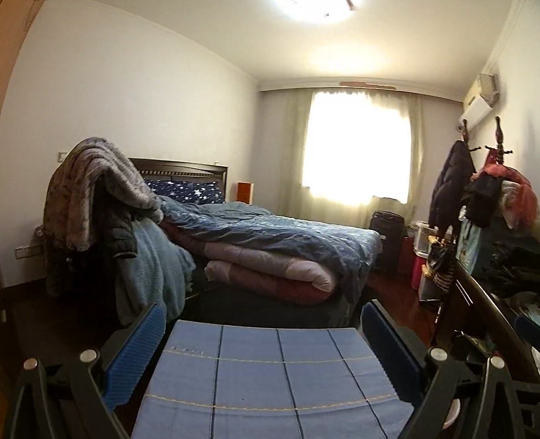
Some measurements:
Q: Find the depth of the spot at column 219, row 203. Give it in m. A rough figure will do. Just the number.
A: 2.72
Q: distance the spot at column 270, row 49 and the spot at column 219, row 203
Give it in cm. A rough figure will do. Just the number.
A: 204
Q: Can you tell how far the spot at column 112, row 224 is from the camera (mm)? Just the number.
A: 645
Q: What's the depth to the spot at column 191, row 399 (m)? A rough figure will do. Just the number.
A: 0.38
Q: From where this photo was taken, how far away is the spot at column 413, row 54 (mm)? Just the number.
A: 1850
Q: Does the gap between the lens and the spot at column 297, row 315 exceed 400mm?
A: Yes
